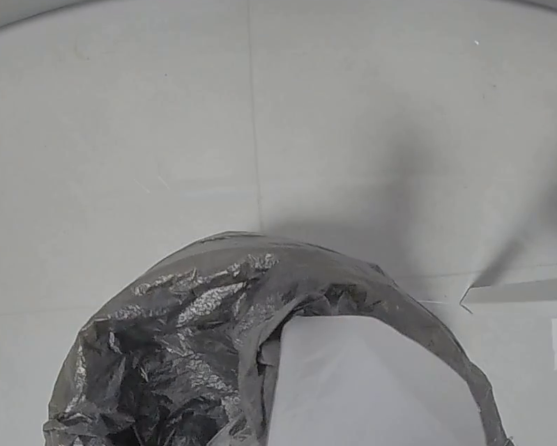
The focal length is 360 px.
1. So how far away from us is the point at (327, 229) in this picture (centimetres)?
42.6 centimetres
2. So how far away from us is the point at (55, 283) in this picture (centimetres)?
41.6 centimetres
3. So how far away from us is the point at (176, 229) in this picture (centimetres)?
42.9 centimetres
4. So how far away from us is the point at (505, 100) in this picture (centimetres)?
46.4 centimetres
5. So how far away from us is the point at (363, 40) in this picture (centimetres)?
48.4 centimetres
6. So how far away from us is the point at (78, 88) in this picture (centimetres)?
47.3 centimetres
